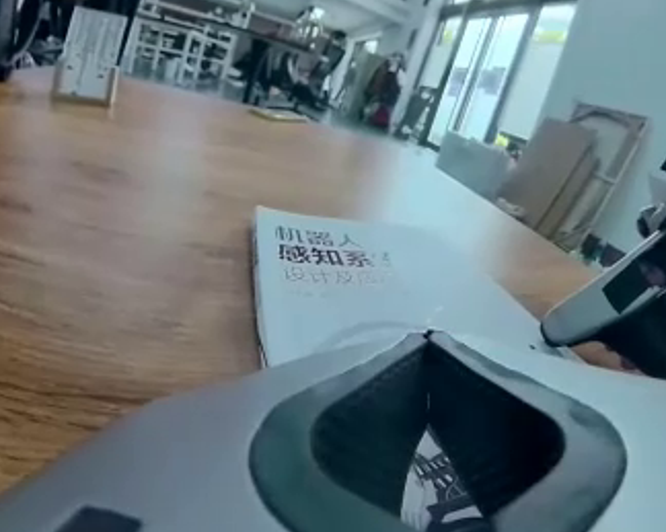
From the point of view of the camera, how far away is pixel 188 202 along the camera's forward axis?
26.1 centimetres

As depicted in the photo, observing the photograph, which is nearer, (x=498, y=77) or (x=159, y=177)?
(x=159, y=177)

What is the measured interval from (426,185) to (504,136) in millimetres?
3295

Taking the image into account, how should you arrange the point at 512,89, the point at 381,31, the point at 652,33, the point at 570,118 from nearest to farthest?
the point at 652,33
the point at 570,118
the point at 512,89
the point at 381,31

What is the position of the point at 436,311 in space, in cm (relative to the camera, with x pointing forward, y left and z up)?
(20.2, -6.7, -3.2)

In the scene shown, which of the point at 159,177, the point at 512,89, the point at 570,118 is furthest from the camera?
the point at 512,89

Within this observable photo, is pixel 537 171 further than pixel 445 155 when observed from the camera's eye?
No

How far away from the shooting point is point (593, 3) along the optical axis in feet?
4.809

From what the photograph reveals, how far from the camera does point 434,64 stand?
4.075m

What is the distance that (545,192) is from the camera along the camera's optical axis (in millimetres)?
2070

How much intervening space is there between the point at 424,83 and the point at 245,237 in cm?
523.3

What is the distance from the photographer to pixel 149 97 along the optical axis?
546 millimetres

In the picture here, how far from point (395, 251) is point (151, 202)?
202mm

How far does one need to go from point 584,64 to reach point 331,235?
3076 mm

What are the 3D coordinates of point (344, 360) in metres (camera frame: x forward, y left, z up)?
(0.090, -0.003, -0.026)

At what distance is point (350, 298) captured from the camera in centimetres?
19.5

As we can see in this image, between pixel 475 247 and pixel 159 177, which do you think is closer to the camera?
pixel 159 177

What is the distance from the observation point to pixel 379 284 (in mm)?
215

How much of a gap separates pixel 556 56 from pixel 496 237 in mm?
3458

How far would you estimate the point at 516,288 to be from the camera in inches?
10.72

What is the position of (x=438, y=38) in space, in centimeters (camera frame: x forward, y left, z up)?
(397.2, -159.4, 371.4)

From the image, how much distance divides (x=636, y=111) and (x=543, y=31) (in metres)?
1.762

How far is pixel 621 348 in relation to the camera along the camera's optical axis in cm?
15.6
